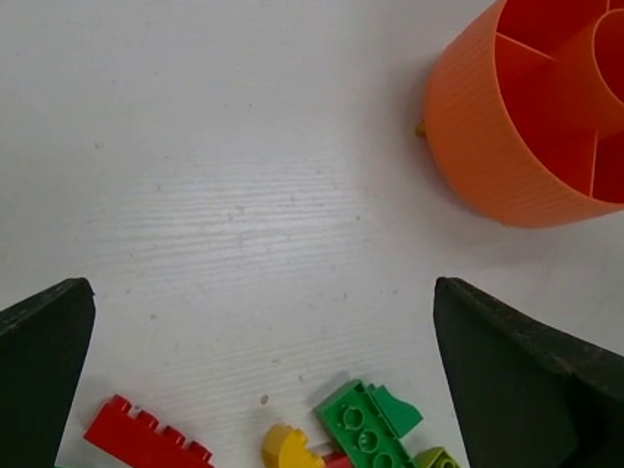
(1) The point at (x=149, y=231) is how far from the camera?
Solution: about 322 mm
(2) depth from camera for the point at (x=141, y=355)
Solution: about 308 mm
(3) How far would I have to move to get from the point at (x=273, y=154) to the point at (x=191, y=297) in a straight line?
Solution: about 102 mm
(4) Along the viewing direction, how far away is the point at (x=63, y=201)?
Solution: about 309 mm
